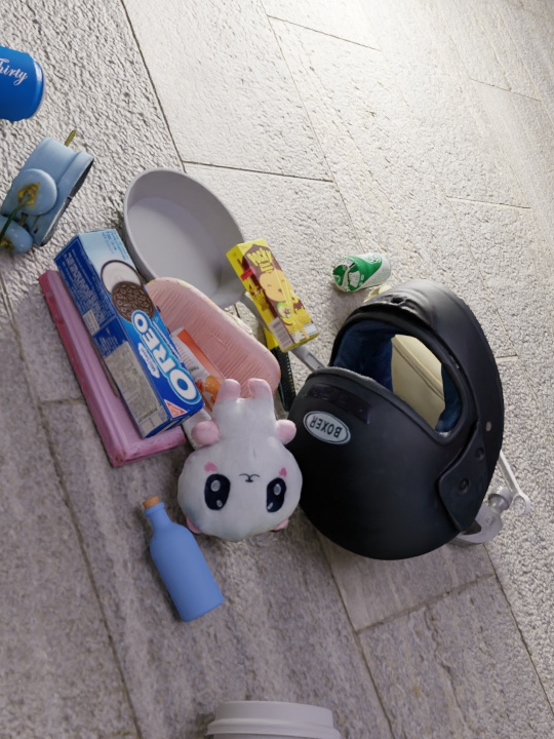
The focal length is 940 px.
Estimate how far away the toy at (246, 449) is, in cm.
103.4
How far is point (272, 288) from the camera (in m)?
1.201
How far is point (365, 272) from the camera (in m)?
1.407
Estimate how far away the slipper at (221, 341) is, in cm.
111.7
